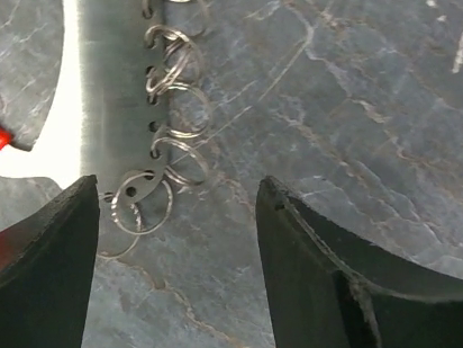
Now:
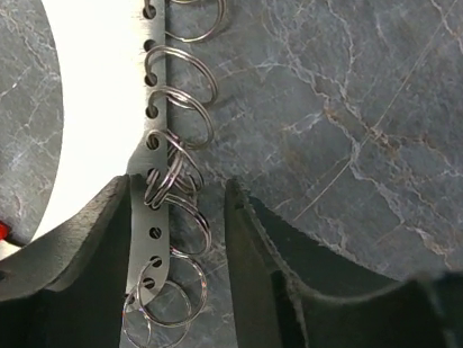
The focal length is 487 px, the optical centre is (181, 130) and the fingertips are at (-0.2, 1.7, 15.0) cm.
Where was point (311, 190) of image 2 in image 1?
[273, 72]
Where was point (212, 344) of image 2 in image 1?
[191, 221]
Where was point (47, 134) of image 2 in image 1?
[29, 31]
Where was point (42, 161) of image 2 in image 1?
[23, 58]
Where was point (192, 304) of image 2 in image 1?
[173, 187]
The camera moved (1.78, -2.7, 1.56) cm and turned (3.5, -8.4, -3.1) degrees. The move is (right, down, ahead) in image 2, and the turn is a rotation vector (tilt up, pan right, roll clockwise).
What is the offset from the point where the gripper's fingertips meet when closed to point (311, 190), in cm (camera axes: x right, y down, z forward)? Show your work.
In image 1: (273, 72)
Lens distortion: small
Without the rotation = (273, 72) rotated by (-3.5, 8.4, 3.1) degrees = (351, 108)
Shift in y = 108 - 190 = -82 px
Pixels from centre = 108 - 130 = -22 px
Depth = (focal length · move down - pixels from centre · move ahead) / shift = (487 · (-2.7) - (-22) · 1.56) / (-82) = (-1314.9 - (-34.32)) / (-82) = -1280.58 / (-82) = 15.6 cm
Right of the camera = (x - centre x) · depth / focal length = (311 - 181) · 15.6 / 487 = 4.2 cm
Down from the camera = (y - centre y) · depth / focal length = (190 - 130) · 15.6 / 487 = 1.9 cm
From the fingertips = (right, down, depth) - fingertips = (4.2, 1.9, 15.6) - (-0.2, 1.7, 15.0) = (4.4, 0.2, 0.6) cm
Between the fingers? maybe
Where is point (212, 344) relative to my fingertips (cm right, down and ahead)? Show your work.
In image 1: (191, 221)
Lens distortion: small
Without the rotation = (191, 221) rotated by (-3.5, 8.4, 3.1) degrees = (258, 256)
Shift in y = 256 - 344 = -88 px
Pixels from centre = 256 - 130 = 126 px
Depth = (focal length · move down - pixels from centre · move ahead) / shift = (487 · (-2.7) - 126 · 1.56) / (-88) = (-1314.9 - 196.56) / (-88) = -1511.46 / (-88) = 17.2 cm
Right of the camera = (x - centre x) · depth / focal length = (212 - 181) · 17.2 / 487 = 1.1 cm
Down from the camera = (y - centre y) · depth / focal length = (344 - 130) · 17.2 / 487 = 7.6 cm
From the fingertips = (right, down, depth) - fingertips = (1.1, 7.6, 17.2) - (-0.2, 1.7, 15.0) = (1.3, 5.9, 2.2) cm
Between the fingers? no
